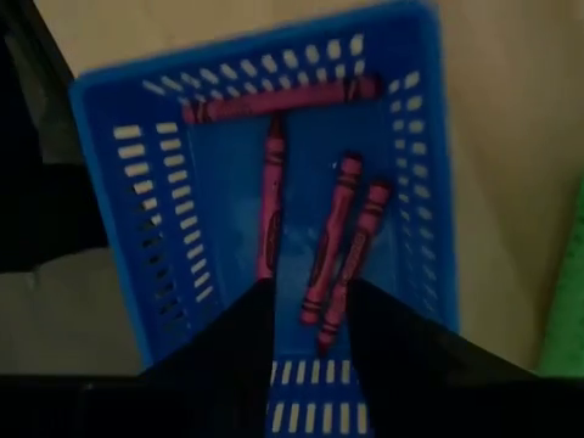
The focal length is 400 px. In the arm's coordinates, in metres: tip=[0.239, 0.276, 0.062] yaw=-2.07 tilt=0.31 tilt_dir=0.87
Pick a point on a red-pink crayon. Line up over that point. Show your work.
Red-pink crayon: pixel (349, 174)
Spot straight below the gripper: (347, 221)
Offset right in the picture: about 0.000 m
Offset up in the picture: about 0.019 m
Picture right, in the arm's axes = (cos(yaw), sin(yaw)) = (cos(-2.07), sin(-2.07)) = (-0.479, -0.878)
Picture up, in the arm's axes = (-sin(yaw), cos(yaw)) = (0.878, -0.479)
Move = offset right * picture right + offset up * picture up = 0.000 * (-0.479, -0.878) + 0.019 * (0.878, -0.479) = (0.017, -0.009) m
Target = tip + move = (0.239, 0.276) + (0.017, -0.009) = (0.256, 0.267) m
Distance to move = sqrt(0.017^2 + (-0.009)^2) = 0.019 m
Lined up before the move (within 0.02 m)? 0.019 < 0.02, so yes
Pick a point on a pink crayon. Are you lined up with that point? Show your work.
Pink crayon: pixel (378, 192)
Spot straight below the gripper: (347, 221)
Offset right in the picture: about 0.013 m
Offset up in the picture: about 0.013 m
Picture right, in the arm's axes = (cos(yaw), sin(yaw)) = (cos(-2.07), sin(-2.07)) = (-0.479, -0.878)
Picture up, in the arm's axes = (-sin(yaw), cos(yaw)) = (0.878, -0.479)
Move = offset right * picture right + offset up * picture up = 0.013 * (-0.479, -0.878) + 0.013 * (0.878, -0.479) = (0.005, -0.018) m
Target = tip + move = (0.239, 0.276) + (0.005, -0.018) = (0.244, 0.258) m
Distance to move = sqrt(0.005^2 + (-0.018)^2) = 0.019 m
Lined up (within 0.02 m)? 0.019 < 0.02, so yes
